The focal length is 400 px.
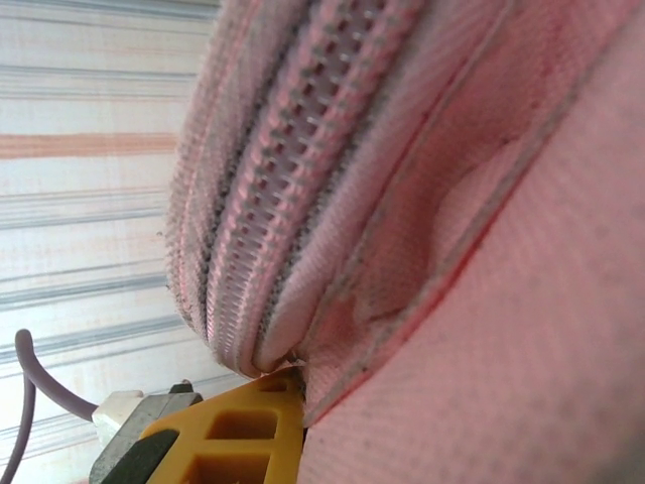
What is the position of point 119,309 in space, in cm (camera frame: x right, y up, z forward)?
(-31.6, -10.9, 62.1)

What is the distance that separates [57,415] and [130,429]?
1.886ft

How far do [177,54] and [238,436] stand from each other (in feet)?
2.37

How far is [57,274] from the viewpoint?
590 millimetres

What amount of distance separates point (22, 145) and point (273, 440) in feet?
2.27

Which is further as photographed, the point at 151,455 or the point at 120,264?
the point at 120,264

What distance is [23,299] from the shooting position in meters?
0.57

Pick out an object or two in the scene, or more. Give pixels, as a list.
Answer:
- bag (485, 252)
- zipper (271, 183)

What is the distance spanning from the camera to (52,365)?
0.58 m

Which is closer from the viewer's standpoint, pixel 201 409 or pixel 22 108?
pixel 201 409

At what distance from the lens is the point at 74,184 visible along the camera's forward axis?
1.976ft

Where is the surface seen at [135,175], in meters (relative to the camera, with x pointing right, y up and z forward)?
(-0.298, 0.103, 0.638)

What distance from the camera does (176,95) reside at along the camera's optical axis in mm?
663

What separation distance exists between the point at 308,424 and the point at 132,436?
11.2cm

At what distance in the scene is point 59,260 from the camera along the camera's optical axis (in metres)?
0.59

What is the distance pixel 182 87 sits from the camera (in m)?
0.67

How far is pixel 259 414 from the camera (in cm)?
7.1

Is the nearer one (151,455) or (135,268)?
(151,455)
